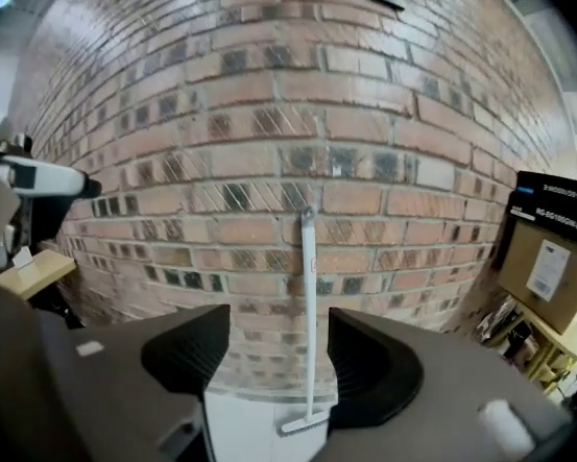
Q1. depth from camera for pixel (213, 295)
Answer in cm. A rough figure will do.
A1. 33 cm

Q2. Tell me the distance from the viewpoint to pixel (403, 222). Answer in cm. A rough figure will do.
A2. 28 cm

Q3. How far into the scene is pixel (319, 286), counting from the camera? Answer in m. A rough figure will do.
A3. 0.32 m

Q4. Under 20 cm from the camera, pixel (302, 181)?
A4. No

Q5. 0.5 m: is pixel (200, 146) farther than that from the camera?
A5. No

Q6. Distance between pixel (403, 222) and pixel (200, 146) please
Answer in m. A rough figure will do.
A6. 0.40 m

